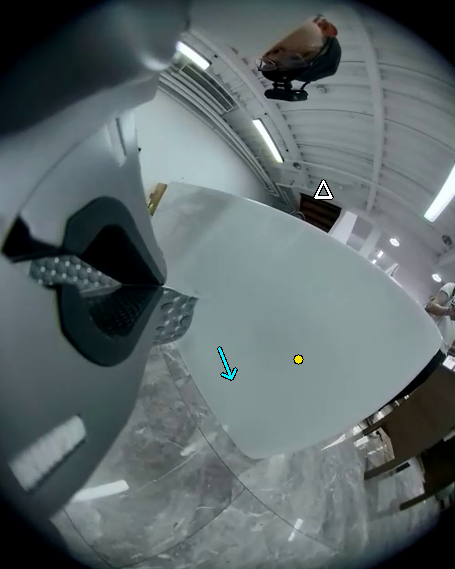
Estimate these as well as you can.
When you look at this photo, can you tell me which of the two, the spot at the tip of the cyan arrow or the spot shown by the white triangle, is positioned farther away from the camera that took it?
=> The spot shown by the white triangle
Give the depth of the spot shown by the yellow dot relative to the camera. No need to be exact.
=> 0.24 metres
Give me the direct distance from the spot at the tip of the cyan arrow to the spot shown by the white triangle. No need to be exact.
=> 4.25 metres
